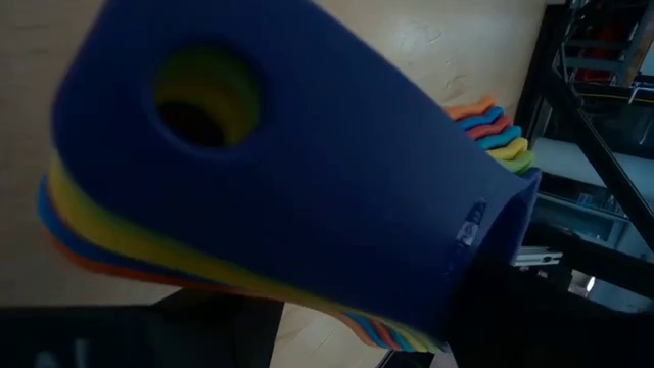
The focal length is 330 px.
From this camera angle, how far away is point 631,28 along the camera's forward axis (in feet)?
7.388

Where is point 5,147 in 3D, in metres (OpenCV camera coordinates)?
(-0.063, -0.008, 0.064)

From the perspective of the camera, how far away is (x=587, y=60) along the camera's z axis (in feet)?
8.067

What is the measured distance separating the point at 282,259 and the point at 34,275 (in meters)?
0.061

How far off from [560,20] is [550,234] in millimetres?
285

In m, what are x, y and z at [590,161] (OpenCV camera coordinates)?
(0.327, -0.033, 0.410)

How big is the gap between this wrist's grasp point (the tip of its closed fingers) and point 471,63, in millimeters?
206

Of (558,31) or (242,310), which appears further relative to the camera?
(558,31)

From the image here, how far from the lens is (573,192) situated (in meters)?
4.273

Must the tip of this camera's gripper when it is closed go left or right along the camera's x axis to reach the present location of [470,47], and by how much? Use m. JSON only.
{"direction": "right", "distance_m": 0.092}

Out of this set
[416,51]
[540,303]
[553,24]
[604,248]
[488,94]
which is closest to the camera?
[540,303]

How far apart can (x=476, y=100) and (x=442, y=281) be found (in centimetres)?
25.5

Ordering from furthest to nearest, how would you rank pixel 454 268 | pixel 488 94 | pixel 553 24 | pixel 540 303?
pixel 553 24, pixel 488 94, pixel 454 268, pixel 540 303

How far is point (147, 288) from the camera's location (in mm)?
98

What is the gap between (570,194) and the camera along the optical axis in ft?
14.085

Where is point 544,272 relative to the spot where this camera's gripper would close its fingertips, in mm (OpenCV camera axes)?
(311, 108, 381)

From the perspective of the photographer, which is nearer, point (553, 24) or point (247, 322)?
point (247, 322)

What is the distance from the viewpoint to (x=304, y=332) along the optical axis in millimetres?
183

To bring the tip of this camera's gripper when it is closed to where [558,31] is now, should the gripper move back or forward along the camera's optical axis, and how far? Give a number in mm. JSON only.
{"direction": "forward", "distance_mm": 281}

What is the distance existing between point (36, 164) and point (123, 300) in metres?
0.045

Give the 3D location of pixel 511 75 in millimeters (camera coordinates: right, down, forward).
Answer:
(201, -124, 363)

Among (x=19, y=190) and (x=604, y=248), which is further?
(x=604, y=248)

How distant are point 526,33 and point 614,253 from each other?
0.307 metres

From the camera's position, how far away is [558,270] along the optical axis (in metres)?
0.479

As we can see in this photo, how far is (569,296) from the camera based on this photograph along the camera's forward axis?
64mm

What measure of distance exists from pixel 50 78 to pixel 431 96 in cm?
19.5

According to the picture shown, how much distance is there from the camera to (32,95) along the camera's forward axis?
0.064m
